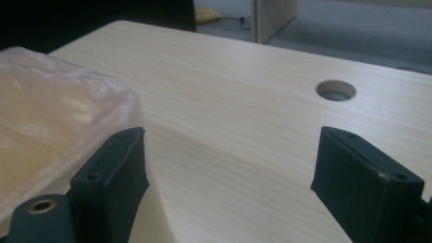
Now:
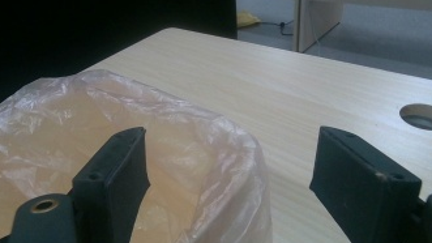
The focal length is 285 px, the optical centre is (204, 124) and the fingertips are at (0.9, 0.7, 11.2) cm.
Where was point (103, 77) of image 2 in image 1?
[18, 53]
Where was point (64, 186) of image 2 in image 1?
out of view
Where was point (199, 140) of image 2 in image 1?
[93, 98]
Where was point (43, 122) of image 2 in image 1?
out of view
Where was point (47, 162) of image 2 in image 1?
out of view
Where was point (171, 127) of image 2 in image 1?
[70, 89]
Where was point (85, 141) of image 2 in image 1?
[6, 114]
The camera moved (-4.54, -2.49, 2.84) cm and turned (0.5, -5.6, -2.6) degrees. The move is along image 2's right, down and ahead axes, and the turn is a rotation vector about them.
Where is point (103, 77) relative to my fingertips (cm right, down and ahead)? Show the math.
Same point in image 1: (18, 53)
Lens distortion: small
Corrected for the turn = (18, 53) rotated by (-0.5, 5.6, 2.6) degrees = (59, 52)
Shift in x = 59 - 103 = -44 px
Pixels from centre = 59 - 204 = -145 px
Depth = (focal length * move right - pixels from centre * move ahead) / shift = (285 * (-4.54) - (-145) * 2.84) / (-44) = (-1293.9 - (-411.8)) / (-44) = -882.1 / (-44) = 20.0 cm
Right of the camera = (x - centre x) * depth / focal length = (103 - 204) * 20.0 / 285 = -7.1 cm
Down from the camera = (y - centre y) * depth / focal length = (77 - 124) * 20.0 / 285 = -3.3 cm
Offset = (right, down, depth) - fingertips = (-7.1, -3.3, 20.0) - (0.9, 0.7, 11.2) = (-8.0, -4.0, 8.8) cm
Between the fingers? no
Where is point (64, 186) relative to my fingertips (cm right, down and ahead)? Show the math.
Same point in image 1: out of view, so can't triangulate
Depth: about 21.1 cm
Right of the camera = (x - centre x) * depth / focal length = (64 - 204) * 21.1 / 285 = -10.4 cm
Down from the camera = (y - centre y) * depth / focal length = (186 - 124) * 21.1 / 285 = 4.6 cm
Offset = (right, down, depth) - fingertips = (-10.4, 4.6, 21.1) - (0.9, 0.7, 11.2) = (-11.3, 3.9, 9.9) cm
Between the fingers? no
